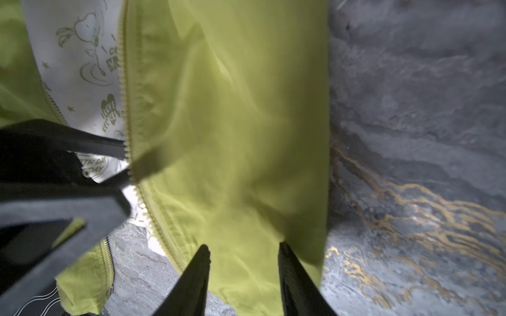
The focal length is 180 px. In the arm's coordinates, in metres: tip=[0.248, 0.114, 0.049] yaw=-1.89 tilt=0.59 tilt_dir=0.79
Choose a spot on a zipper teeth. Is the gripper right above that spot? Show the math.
Zipper teeth: pixel (171, 258)
Spot straight below the gripper: (260, 231)
Offset right in the image ≈ -0.066 m
Offset up in the image ≈ -0.033 m
Image right, in the arm's axes = (cos(yaw), sin(yaw)) = (cos(-1.89), sin(-1.89)) = (-0.314, -0.949)
Image up, in the arm's axes = (-sin(yaw), cos(yaw)) = (0.949, -0.314)
Move = offset right · image right + offset up · image up = -0.066 · (-0.314, -0.949) + (-0.033) · (0.949, -0.314) = (-0.011, 0.073) m
Target = tip + move = (0.248, 0.114) + (-0.011, 0.073) = (0.237, 0.187) m
Length of the move = √((-0.011)² + 0.073²) = 0.074 m
Lined up (within 0.02 m)? 0.074 ≥ 0.02, so no
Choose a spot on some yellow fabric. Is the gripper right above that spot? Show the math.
Yellow fabric: pixel (225, 100)
Spot straight below the gripper: (260, 231)
Offset right in the image ≈ -0.018 m
Offset up in the image ≈ 0.076 m
Image right, in the arm's axes = (cos(yaw), sin(yaw)) = (cos(-1.89), sin(-1.89)) = (-0.314, -0.949)
Image up, in the arm's axes = (-sin(yaw), cos(yaw)) = (0.949, -0.314)
Move = offset right · image right + offset up · image up = -0.018 · (-0.314, -0.949) + 0.076 · (0.949, -0.314) = (0.078, -0.007) m
Target = tip + move = (0.248, 0.114) + (0.078, -0.007) = (0.326, 0.107) m
Length of the move = √(0.078² + (-0.007)²) = 0.078 m
Lined up (within 0.02 m)? 0.078 ≥ 0.02, so no
